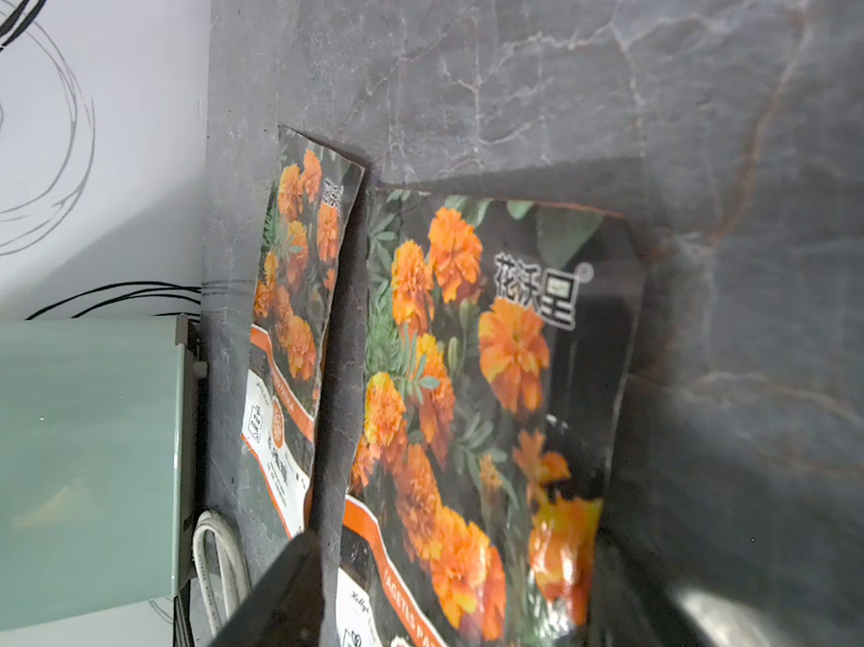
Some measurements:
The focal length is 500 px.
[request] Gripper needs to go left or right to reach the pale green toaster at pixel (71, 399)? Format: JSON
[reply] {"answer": "left"}
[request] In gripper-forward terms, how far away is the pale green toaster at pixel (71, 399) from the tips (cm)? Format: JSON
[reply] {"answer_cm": 22.8}
